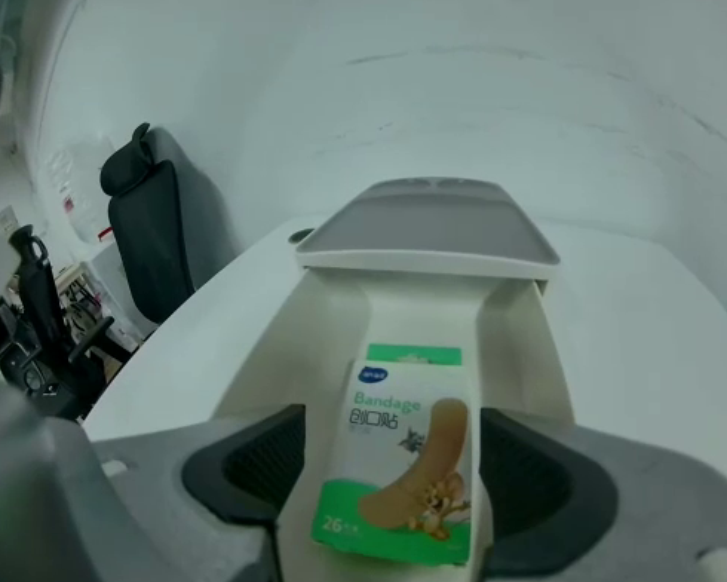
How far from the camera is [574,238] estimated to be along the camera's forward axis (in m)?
0.298

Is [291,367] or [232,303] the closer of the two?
[291,367]

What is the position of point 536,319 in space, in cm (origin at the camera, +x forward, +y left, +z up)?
(11.3, -10.5, -1.8)

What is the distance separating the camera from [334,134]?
0.410 meters

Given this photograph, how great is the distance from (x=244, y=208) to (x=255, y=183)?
96 mm

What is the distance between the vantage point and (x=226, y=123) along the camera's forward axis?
1.472ft

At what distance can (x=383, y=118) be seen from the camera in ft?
1.193

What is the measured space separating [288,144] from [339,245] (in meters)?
0.438

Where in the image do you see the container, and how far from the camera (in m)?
[303,360], 0.171 m

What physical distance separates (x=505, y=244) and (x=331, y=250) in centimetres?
12.4

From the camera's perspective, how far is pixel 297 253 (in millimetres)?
172

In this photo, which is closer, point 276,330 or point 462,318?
point 276,330

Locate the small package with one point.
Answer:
[398,458]

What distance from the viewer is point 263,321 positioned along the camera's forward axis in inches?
10.24

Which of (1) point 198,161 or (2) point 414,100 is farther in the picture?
(1) point 198,161

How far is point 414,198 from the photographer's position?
24.6 centimetres

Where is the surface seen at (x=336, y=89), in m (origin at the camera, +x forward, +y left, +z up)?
(0.352, 0.063, 0.389)

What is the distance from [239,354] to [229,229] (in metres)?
0.592

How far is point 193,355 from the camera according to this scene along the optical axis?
9.15 inches
